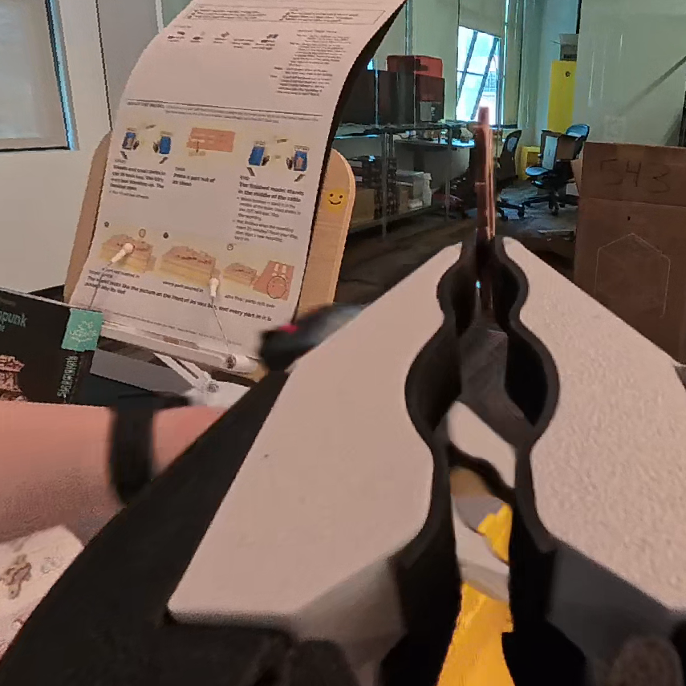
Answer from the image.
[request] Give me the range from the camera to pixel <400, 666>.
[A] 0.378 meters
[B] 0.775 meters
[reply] [A]
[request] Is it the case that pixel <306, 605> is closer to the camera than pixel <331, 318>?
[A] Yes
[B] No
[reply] [A]
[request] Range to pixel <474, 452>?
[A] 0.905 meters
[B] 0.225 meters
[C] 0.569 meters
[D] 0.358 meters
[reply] [D]
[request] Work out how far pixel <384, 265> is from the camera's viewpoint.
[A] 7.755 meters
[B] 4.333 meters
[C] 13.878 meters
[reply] [B]
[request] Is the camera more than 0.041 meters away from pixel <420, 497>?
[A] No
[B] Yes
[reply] [B]
